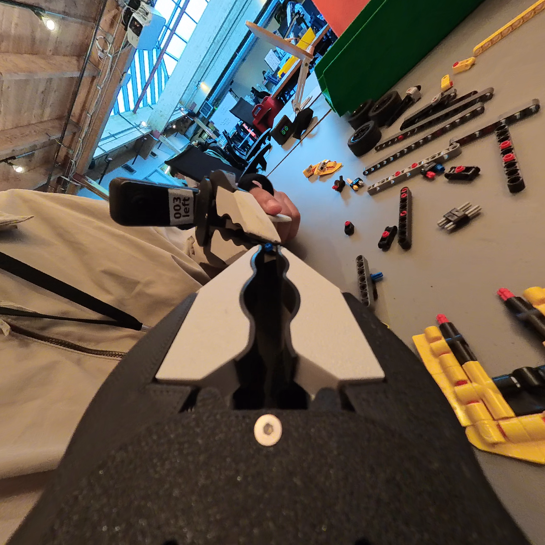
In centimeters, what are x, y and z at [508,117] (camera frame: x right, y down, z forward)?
(18.7, -12.3, 18.1)

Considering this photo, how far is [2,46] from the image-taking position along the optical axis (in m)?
2.76

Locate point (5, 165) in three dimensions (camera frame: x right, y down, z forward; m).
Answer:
(-4.287, -1.725, 3.672)

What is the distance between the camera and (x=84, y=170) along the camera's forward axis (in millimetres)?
4841

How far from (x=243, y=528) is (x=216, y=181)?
22.9 centimetres

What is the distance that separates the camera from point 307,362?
0.07 m

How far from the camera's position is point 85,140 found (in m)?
4.52

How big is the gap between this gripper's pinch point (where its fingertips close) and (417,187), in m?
0.17

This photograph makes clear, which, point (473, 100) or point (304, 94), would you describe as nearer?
point (473, 100)

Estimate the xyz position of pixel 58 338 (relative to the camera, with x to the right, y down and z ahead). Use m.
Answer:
(-0.236, 0.073, 0.253)

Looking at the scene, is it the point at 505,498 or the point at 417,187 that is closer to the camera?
the point at 505,498

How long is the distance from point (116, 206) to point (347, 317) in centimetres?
22.6

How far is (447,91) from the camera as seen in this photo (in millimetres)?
270

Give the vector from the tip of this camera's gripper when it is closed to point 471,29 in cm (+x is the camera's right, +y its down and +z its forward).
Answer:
(27.3, -31.7, 16.0)

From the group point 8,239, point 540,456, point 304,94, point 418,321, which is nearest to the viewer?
point 540,456

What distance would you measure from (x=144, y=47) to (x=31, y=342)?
17.607ft

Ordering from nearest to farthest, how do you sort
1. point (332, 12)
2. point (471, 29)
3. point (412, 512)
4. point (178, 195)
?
point (412, 512)
point (178, 195)
point (471, 29)
point (332, 12)

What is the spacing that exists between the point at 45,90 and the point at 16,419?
5.51m

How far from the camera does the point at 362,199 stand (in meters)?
0.28

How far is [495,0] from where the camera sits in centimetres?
30.6

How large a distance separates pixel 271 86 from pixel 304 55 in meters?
4.47

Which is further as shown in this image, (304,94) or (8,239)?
(304,94)

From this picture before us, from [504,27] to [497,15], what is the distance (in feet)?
0.24

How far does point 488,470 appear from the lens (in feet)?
0.32

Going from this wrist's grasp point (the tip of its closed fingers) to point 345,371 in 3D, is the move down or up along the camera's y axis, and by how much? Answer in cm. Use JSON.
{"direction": "down", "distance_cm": 4.3}

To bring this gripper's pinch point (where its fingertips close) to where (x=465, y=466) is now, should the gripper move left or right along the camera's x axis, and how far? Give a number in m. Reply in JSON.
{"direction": "right", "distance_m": 0.041}

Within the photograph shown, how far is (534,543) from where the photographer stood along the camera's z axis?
8.0 centimetres
